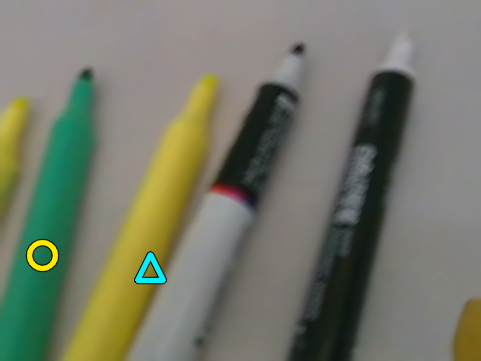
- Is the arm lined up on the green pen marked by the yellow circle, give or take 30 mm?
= No.
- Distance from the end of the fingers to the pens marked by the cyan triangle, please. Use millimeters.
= 54
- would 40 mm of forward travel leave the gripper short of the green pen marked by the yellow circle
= Yes.
